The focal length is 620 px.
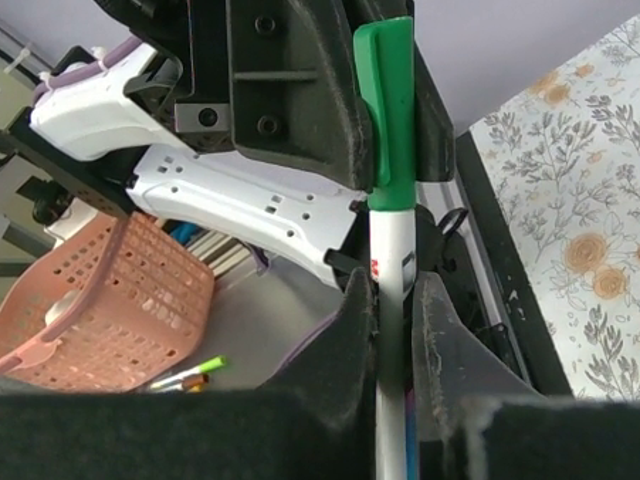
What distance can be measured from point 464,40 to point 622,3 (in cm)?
18.8

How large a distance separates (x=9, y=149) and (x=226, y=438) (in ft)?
2.719

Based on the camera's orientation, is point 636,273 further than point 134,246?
No

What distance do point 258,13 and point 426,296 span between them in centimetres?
10.8

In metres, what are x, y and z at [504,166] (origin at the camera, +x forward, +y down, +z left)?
(0.634, -0.078, -0.198)

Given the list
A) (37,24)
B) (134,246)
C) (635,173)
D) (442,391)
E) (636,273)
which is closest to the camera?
(442,391)

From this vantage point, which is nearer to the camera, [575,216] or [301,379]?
[301,379]

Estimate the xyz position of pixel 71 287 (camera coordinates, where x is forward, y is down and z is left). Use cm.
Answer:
(98.1, 7.0, 36.6)

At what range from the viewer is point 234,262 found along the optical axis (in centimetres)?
91.8

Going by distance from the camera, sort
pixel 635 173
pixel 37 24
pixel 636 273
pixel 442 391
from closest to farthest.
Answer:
pixel 442 391
pixel 636 273
pixel 635 173
pixel 37 24

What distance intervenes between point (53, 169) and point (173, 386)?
0.387 meters

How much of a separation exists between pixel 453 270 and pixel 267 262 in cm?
33.4

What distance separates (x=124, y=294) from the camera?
0.775 m

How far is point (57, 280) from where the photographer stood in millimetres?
978

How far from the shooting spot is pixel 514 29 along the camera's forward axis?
682 mm

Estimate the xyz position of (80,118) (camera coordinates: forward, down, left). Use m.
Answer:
(0.454, -0.086, 0.167)

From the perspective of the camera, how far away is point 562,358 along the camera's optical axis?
1.519 ft

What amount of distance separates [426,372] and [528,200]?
1.753 ft

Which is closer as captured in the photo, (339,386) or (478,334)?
(339,386)

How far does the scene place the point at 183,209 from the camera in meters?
0.522

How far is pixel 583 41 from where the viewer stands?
0.692 meters

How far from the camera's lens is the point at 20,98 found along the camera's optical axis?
0.716 m

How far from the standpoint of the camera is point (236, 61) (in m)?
0.185
